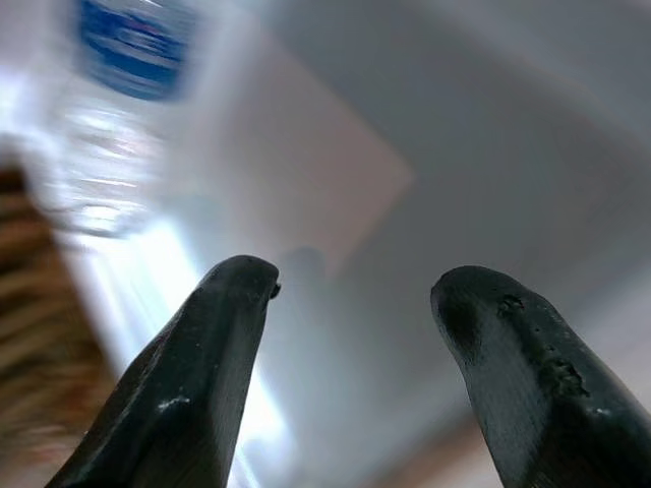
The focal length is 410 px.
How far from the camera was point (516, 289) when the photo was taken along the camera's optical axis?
0.078m

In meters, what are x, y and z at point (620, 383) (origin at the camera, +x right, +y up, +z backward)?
(0.044, -0.021, -0.060)

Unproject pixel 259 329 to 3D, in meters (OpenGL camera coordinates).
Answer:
(-0.015, -0.021, -0.094)

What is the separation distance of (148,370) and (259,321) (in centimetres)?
3.3

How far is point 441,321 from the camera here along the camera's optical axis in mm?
97

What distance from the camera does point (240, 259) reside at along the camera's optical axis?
95 millimetres

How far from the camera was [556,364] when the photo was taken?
2.40 inches

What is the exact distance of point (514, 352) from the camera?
6.8 centimetres

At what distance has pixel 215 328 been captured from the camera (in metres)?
0.066

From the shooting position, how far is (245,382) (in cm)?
8.5

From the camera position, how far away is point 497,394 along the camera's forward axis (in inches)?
2.95

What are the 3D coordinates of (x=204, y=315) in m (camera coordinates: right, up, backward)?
(-0.020, -0.013, -0.069)

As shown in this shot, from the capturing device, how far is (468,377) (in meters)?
0.089
